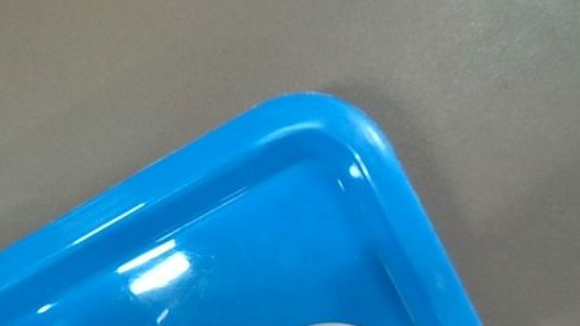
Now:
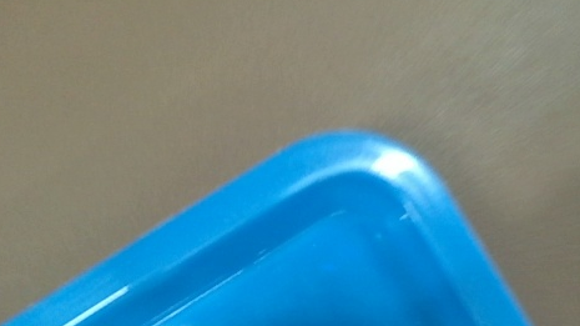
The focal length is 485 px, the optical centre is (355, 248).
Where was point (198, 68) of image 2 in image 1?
[195, 20]
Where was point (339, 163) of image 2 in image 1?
[307, 119]
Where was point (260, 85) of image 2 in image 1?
[248, 40]
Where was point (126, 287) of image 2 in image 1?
[134, 208]
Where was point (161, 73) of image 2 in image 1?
[162, 23]
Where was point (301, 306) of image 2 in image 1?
[274, 236]
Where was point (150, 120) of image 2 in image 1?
[151, 66]
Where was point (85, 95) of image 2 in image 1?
[95, 39]
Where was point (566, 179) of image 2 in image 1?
[510, 143]
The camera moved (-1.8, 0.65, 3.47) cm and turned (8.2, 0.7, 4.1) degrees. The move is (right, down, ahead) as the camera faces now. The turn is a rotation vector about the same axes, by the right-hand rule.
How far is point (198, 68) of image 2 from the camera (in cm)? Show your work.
In image 1: (195, 20)
Lens distortion: small
With the camera's turn undone = (195, 20) rotated by (-8.2, -0.7, -4.1) degrees = (184, 110)
Disparity in y = 110 - 68 = 42 px
Pixels from centre = 110 - 248 = -138 px
Depth = (focal length × move down - pixels from centre × move ahead) / disparity = (485 × 0.65 - (-138) × 3.47) / 42 = (315.25 - (-478.86)) / 42 = 794.11 / 42 = 18.9 cm
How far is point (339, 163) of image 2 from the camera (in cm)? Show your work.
In image 1: (307, 119)
Lens distortion: small
With the camera's turn undone = (307, 119) rotated by (-8.2, -0.7, -4.1) degrees = (296, 195)
Disparity in x = 296 - 339 = -43 px
Pixels from centre = 296 - 355 = -59 px
Depth = (focal length × move right - pixels from centre × move ahead) / disparity = (485 × (-1.8) - (-59) × 3.47) / (-43) = (-873 - (-204.73)) / (-43) = -668.27 / (-43) = 15.5 cm
